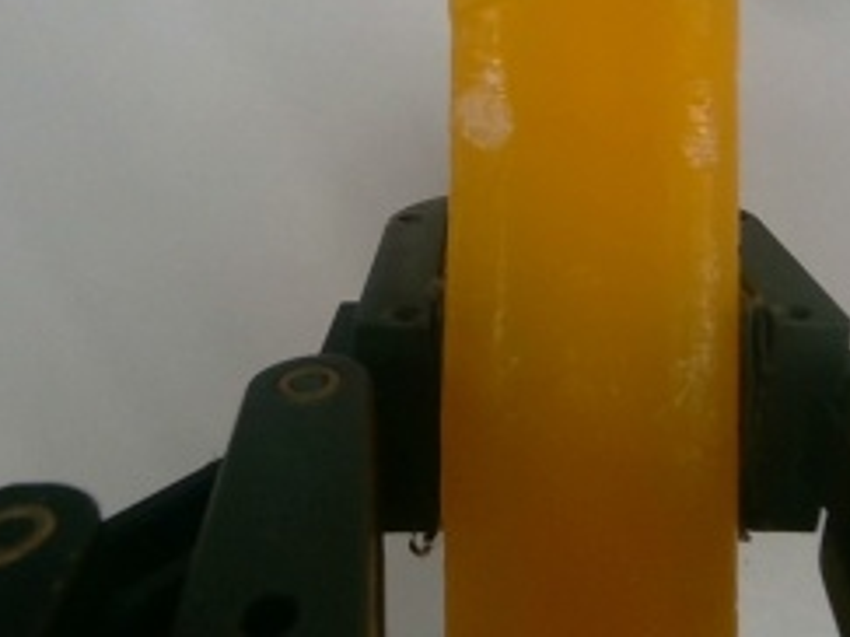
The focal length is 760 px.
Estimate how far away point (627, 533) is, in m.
0.08
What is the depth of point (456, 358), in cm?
7.8
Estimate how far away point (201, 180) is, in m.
0.20
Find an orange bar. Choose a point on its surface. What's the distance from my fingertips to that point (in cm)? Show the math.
Where the fingertips would meet: at (561, 275), depth ≈ 11.2 cm
Orange bar: at (589, 379), depth ≈ 7.6 cm
Ahead = object depth − fingertip depth = 7.6 − 11.2 = -3.6 cm
Right of the fingertips ≈ 0.0 cm
Down from the fingertips ≈ 0.8 cm
Straight-line distance = √(ahead² + right² + down²) = √((-3.6)² + 0.0² + 0.8²) = 3.7 cm
